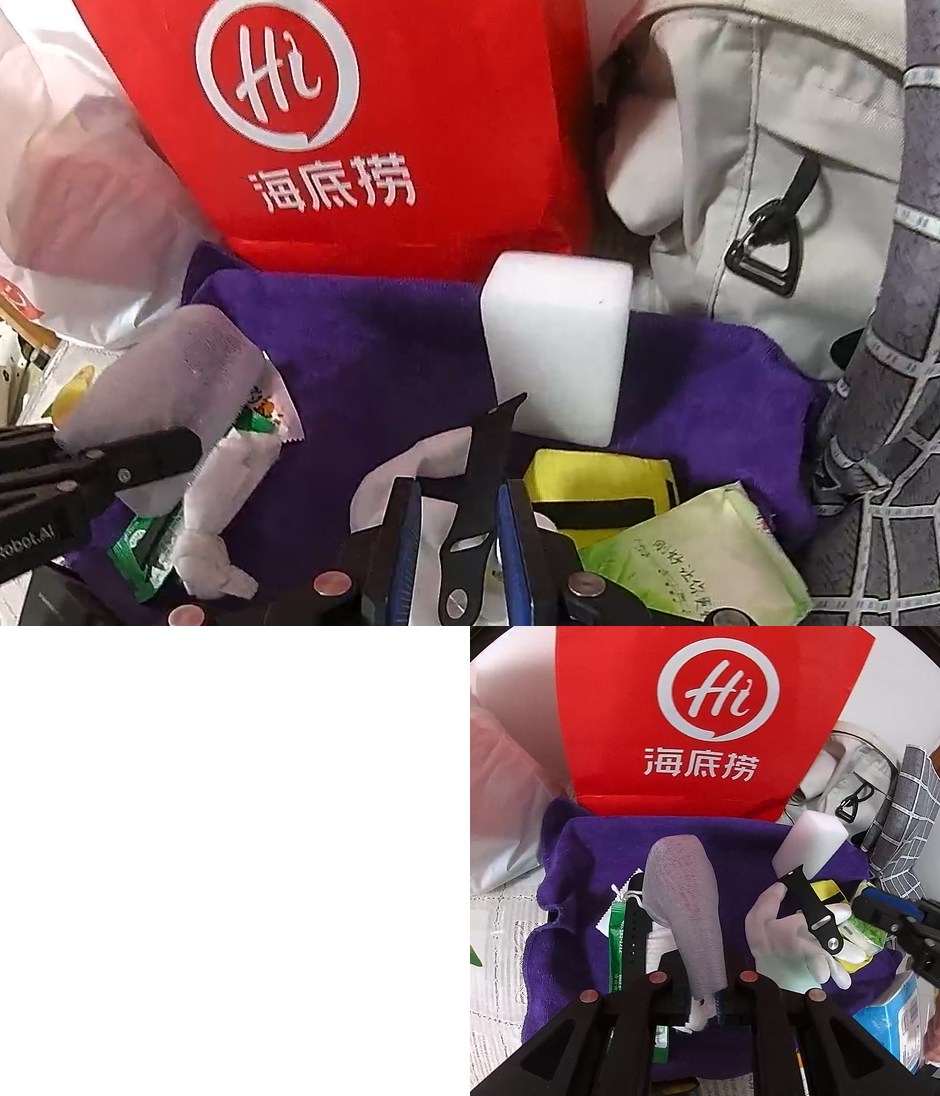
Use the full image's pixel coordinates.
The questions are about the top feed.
Operator: Does the white sponge block @ (558, 349) measure less than 2 cm from side to side?
Robot: No.
Operator: What depth would a depth sensor at the camera report for the beige backpack @ (759, 156)?
Robot: It's about 14.5 cm away.
